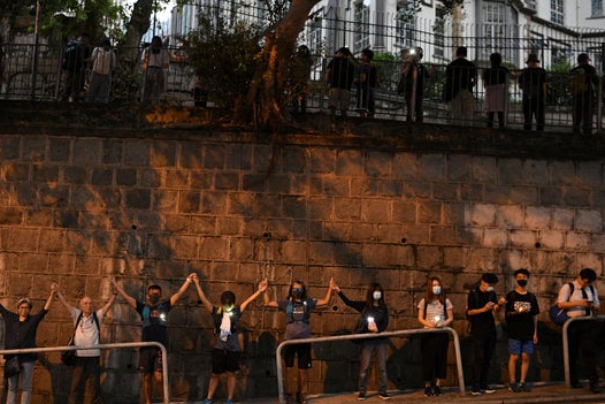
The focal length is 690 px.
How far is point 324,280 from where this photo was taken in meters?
11.2

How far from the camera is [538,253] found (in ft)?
38.2

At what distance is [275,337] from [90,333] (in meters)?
2.91

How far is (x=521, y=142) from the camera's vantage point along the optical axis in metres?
12.1

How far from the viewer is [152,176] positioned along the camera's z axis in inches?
448

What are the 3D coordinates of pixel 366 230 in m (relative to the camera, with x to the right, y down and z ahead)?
(1.06, 0.48, 11.47)

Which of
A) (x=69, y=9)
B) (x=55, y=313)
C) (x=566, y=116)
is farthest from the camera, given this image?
(x=69, y=9)

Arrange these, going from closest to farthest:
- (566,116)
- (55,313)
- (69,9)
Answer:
(55,313)
(566,116)
(69,9)

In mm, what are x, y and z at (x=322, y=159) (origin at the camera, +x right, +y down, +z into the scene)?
(333, -712, 11614)

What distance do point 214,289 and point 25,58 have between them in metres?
5.59

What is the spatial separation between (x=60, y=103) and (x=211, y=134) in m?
2.80

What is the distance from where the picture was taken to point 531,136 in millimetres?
12138

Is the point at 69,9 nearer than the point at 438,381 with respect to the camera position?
No

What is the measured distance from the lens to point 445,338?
1033cm

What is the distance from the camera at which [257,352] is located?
431 inches

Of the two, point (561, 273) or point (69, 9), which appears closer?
point (561, 273)

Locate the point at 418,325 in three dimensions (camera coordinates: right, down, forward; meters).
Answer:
(1.89, 2.02, 11.33)

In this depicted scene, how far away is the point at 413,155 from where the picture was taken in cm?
1177

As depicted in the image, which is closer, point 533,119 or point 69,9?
point 533,119

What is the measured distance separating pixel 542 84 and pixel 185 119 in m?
6.46

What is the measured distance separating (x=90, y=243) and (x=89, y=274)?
0.51 metres

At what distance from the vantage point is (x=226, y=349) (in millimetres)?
9924

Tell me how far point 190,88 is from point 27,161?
3075 mm
